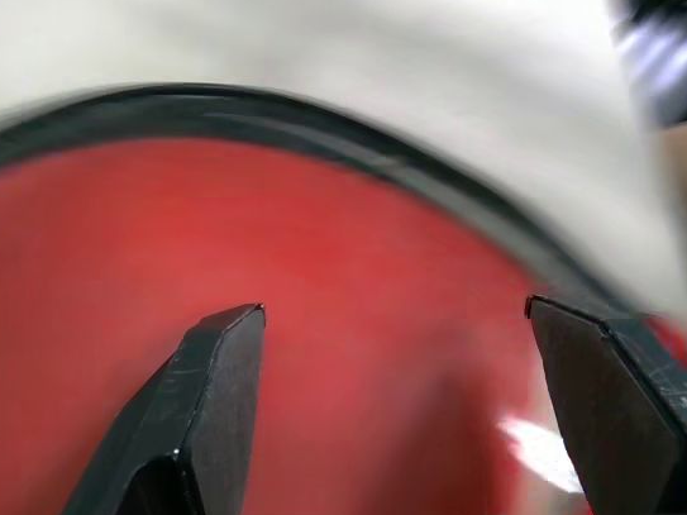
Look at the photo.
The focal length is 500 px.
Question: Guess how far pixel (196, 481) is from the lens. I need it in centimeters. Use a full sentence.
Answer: The camera sees pixel (196, 481) at a depth of 6.2 centimeters.

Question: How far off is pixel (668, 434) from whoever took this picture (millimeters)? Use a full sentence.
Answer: Pixel (668, 434) appears at a camera distance of 62 millimeters.

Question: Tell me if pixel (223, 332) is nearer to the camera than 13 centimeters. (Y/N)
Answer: Y

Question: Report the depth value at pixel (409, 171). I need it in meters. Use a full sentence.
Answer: Pixel (409, 171) lies at roughly 0.166 meters from the camera.

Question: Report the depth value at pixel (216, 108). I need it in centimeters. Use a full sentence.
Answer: The camera sees pixel (216, 108) at a depth of 16.2 centimeters.

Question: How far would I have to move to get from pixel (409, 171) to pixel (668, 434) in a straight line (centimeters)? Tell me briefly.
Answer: Straight-line distance, pixel (409, 171) to pixel (668, 434): 11.7 centimeters.

